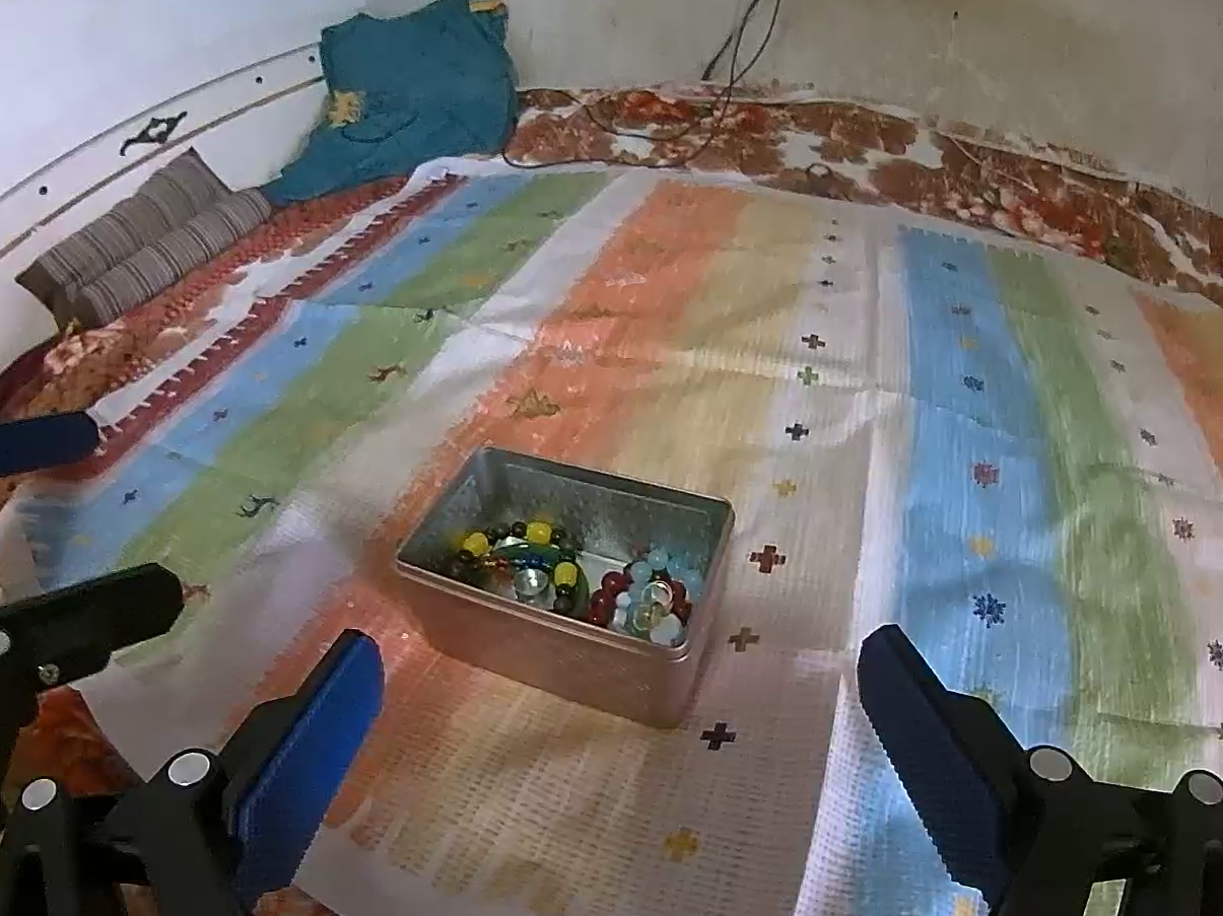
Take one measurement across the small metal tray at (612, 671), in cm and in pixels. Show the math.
Physical size ≈ 11.2 cm
Opposite edges: (530, 683), (586, 468)
Size in the image = √((586 − 530)² + (683 − 468)²) = 222 px
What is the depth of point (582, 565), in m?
0.347
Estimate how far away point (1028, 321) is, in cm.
53.7
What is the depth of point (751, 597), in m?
0.328
